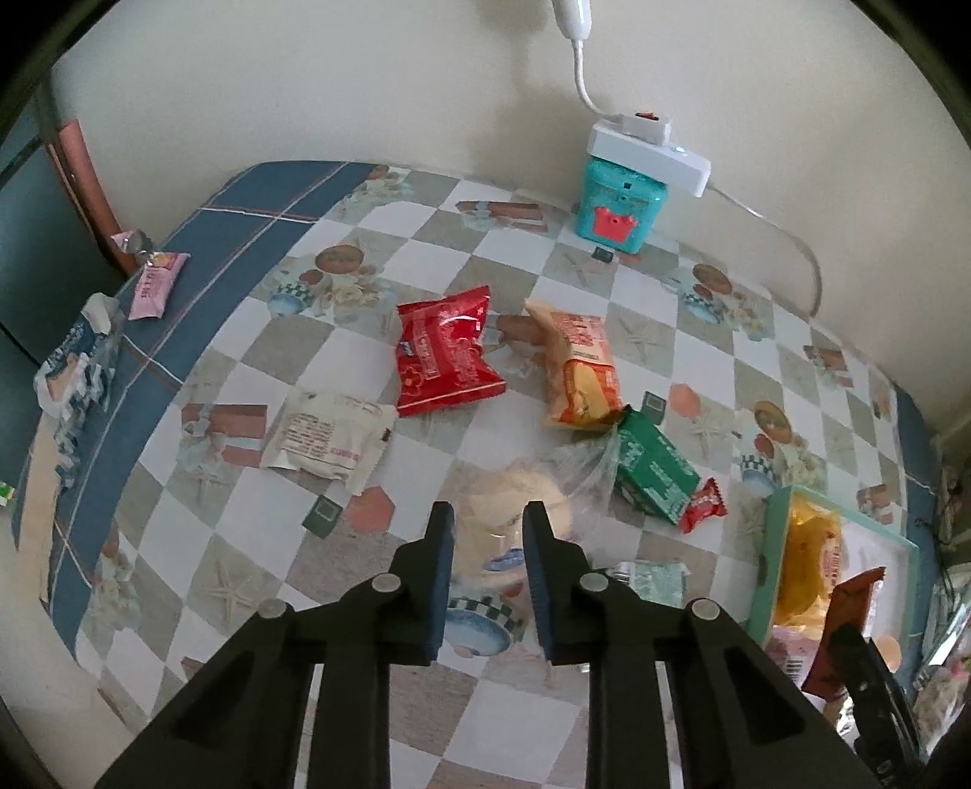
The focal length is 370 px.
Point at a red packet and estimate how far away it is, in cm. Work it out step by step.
Pixel: (446, 352)
Endpoints: (434, 300), (453, 407)
Span in pixels = √((453 − 434)² + (407 − 300)²) = 109 px
True span ≈ 7.3 cm
Depth = focal length × true span ÷ span in pixels = 370 × 7.3 ÷ 109 = 24.8 cm
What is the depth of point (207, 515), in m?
0.205
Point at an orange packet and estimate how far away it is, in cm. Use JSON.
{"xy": [579, 370], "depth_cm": 23.1}
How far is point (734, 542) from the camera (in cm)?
21.8
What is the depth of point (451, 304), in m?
0.241
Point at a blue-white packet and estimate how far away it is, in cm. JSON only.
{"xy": [329, 437], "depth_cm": 22.0}
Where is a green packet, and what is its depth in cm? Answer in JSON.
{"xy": [653, 467], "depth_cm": 21.3}
